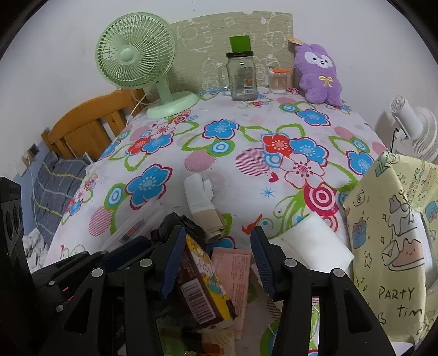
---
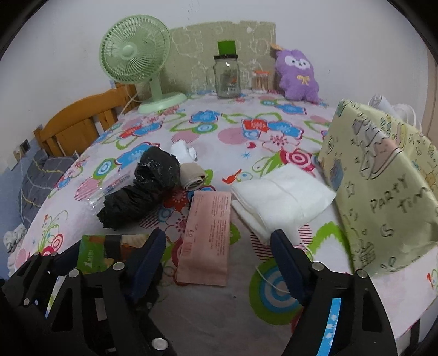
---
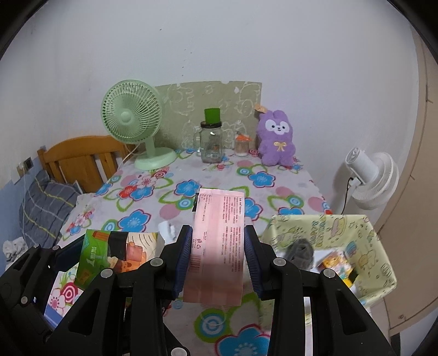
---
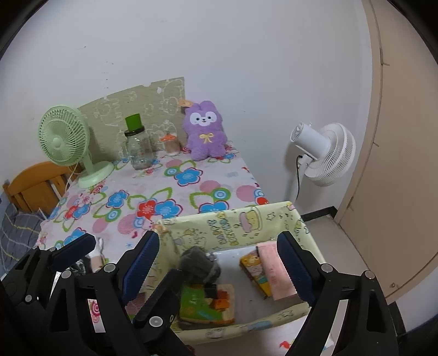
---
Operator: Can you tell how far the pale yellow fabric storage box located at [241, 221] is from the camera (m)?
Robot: 0.230
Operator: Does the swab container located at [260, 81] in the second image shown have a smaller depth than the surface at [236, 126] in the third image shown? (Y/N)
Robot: Y
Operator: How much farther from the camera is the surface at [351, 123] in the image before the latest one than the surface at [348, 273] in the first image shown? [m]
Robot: 0.437
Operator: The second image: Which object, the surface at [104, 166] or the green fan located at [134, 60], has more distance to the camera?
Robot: green fan located at [134, 60]
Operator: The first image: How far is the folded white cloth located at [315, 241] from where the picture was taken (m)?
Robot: 0.132
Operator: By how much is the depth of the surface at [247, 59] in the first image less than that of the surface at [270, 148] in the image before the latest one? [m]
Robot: 0.215
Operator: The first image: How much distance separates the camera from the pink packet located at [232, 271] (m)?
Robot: 0.145
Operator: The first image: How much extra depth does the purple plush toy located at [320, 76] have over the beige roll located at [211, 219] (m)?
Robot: 0.137
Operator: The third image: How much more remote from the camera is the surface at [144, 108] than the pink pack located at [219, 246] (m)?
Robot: 0.299
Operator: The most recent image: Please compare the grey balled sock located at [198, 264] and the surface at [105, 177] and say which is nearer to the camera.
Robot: grey balled sock located at [198, 264]
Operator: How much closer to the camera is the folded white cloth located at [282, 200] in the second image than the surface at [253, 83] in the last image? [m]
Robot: 0.429
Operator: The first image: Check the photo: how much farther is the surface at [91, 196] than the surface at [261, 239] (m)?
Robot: 0.171
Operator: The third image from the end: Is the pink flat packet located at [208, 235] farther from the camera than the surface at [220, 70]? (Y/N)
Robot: N
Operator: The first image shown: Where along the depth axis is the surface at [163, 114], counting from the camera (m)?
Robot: 0.426
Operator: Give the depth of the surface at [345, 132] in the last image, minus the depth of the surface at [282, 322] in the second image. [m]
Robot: 0.392
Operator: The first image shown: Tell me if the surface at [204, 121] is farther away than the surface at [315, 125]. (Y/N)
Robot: Y
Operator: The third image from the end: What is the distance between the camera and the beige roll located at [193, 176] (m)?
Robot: 0.184
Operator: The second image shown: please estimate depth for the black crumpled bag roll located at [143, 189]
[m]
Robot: 0.161
